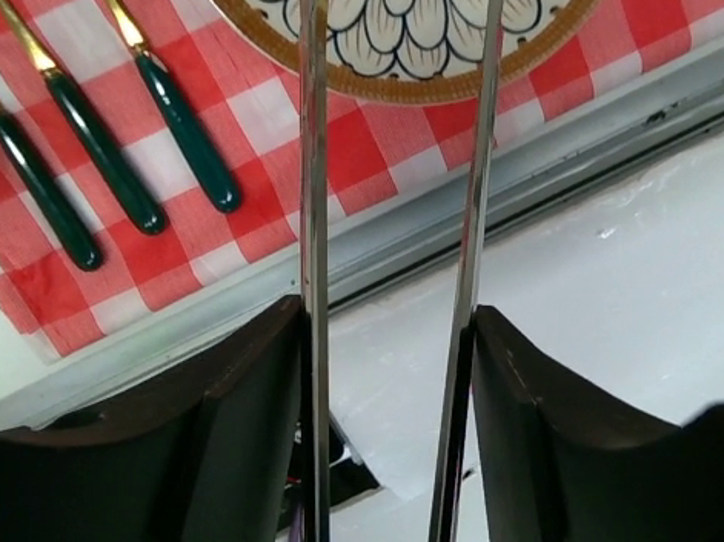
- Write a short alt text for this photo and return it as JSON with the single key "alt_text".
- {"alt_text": "Gripper fingers above a red and white checkered cloth with a patterned plate and green-handled utensils"}
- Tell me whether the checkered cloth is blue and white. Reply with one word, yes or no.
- No
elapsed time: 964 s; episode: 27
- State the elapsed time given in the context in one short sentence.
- The elapsed time is 964 s.
- Tell me how far into the scene the flower-patterned plate at (411, 39) sits, measured from the camera. I need it in millimetres. Reply in plain English.
- From where the picture was taken, the flower-patterned plate at (411, 39) is about 274 mm away.
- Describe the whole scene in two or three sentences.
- A red and white checkered cloth holds a round plate with a petal-like pattern and a brown rim, along with three utensils that have dark green handles and gold-colored necks. A grey metallic strip runs diagonally beside the cloth, with a glossy white surface beyond it. Two gripper fingers with black bases and thin metallic strips extend up through the view.
- Judge whether the spot at pixel (73, 424) lies more than 60 mm away from the camera. True or false?
- True.
- What is the depth value of the spot at pixel (162, 126)? I need it in millimetres. Reply in plain English.
- The spot at pixel (162, 126) appears at a camera distance of 290 mm.
- Which is farther out, the spot at pixel (53, 94) or the spot at pixel (627, 137)? Reply in plain English.
- Of the spot at pixel (53, 94) and the spot at pixel (627, 137), the more remote from the camera is the spot at pixel (627, 137).
